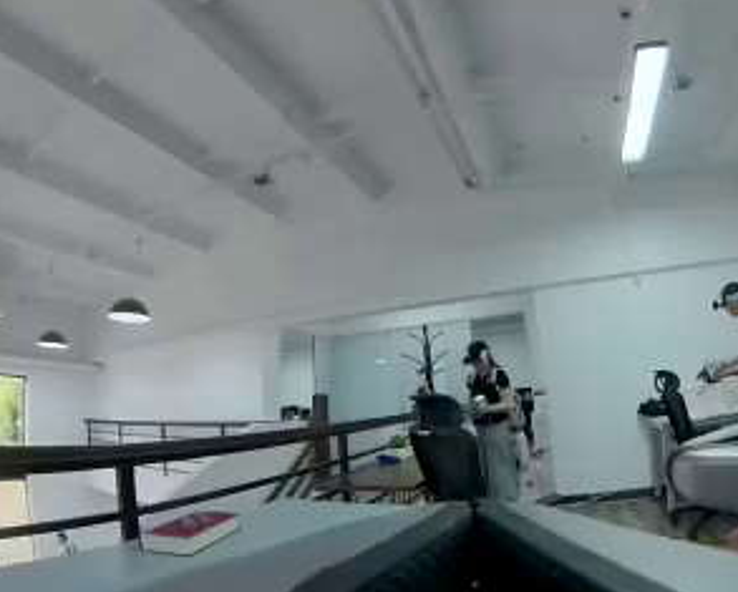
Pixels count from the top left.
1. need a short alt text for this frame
White loft office with railing, desks and people in caps
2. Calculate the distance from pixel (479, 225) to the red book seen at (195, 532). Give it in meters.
About 3.92 m
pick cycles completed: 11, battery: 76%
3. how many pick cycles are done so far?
11 cycles
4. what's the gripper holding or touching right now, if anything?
It doesn't appear to be holding or touching anything.
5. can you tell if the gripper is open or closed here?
Can't tell from this view
